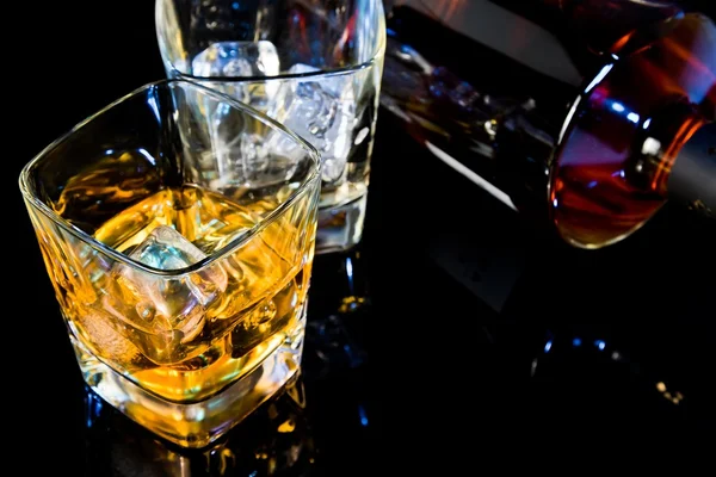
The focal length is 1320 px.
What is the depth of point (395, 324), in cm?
49.5
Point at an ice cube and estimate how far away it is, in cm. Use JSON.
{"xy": [167, 293], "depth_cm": 39.2}
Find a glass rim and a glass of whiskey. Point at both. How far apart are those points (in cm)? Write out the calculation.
Glass rim: at (216, 253), depth ≈ 39.0 cm
Glass of whiskey: at (180, 255), depth ≈ 42.8 cm
Difference across the image ≈ 1.6 cm
Depth difference = 42.8 − 39.0 = 3.8 cm
Total distance = √(difference across the image² + depth difference²) = √(1.6² + 3.8²) = 4.1 cm
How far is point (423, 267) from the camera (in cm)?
52.3
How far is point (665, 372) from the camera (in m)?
0.493
